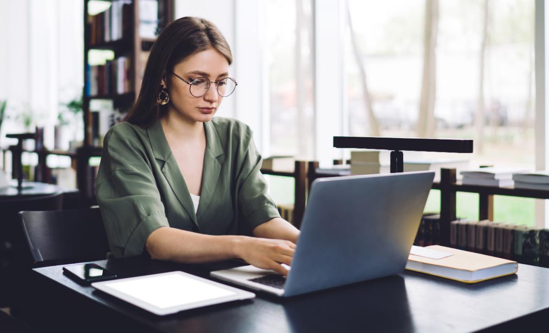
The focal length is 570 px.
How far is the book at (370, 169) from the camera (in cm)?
262.5
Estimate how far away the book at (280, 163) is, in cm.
316.8
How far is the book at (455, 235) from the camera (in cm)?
240.2
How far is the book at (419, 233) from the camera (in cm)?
254.5
